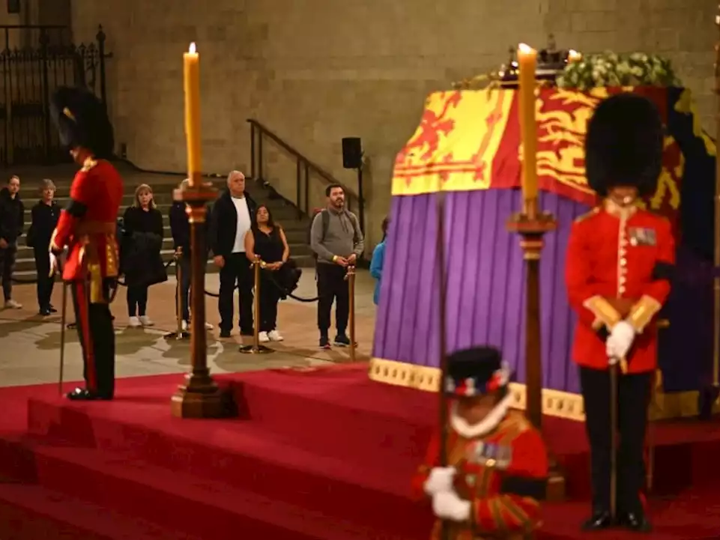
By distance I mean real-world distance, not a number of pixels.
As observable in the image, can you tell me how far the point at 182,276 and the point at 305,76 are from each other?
26.2ft

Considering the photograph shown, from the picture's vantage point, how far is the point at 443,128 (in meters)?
8.68

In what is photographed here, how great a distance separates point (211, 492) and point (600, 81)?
2578mm

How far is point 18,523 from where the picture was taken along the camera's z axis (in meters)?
8.17

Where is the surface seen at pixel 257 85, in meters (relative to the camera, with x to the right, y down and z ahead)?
(-1.39, -2.51, 23.32)

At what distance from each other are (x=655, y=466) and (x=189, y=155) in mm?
3056

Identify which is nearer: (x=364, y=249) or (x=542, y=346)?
(x=542, y=346)

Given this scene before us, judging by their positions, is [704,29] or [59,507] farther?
[704,29]

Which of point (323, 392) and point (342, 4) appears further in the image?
point (342, 4)

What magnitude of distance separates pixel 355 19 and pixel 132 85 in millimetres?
4937

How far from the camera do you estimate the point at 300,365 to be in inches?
514

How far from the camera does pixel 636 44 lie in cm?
1758

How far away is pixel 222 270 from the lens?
14633 mm

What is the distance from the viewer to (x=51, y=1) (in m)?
26.8

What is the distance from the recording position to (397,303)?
29.0ft

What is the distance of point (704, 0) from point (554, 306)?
9838 millimetres

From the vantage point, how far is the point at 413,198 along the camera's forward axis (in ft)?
28.8

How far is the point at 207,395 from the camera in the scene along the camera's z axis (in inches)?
347

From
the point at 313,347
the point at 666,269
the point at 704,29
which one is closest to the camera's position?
the point at 666,269

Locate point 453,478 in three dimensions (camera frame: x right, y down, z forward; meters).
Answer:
(0.30, 0.68, 5.58)

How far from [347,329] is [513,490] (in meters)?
9.62

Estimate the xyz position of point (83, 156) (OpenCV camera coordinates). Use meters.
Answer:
(-1.54, -0.64, 9.58)

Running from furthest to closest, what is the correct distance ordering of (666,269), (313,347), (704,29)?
(704,29), (313,347), (666,269)
